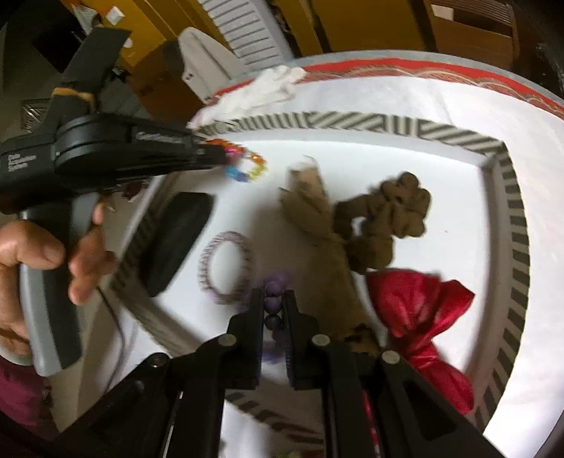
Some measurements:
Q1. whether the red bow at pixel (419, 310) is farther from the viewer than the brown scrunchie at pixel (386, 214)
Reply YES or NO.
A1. NO.

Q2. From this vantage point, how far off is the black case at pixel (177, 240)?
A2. 0.193 m.

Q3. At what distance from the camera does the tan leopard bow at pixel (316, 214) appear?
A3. 0.142 m.

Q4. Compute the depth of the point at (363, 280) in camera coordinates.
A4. 0.140 m.

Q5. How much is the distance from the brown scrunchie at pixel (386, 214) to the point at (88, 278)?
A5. 0.191 m.

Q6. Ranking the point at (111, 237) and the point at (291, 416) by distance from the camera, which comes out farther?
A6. The point at (111, 237).

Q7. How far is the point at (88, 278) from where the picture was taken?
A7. 0.096 m.

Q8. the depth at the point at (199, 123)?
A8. 0.343 m.

